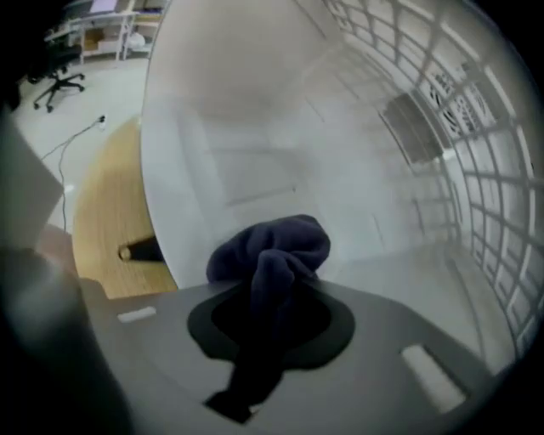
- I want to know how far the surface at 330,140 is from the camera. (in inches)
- 6.0 inches
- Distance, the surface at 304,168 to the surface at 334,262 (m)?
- 0.158 metres
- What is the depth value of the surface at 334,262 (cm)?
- 19.1 centimetres
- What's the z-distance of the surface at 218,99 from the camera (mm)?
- 140 millimetres
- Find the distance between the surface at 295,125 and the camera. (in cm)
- 17.5 centimetres
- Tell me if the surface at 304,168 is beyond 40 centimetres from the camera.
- No
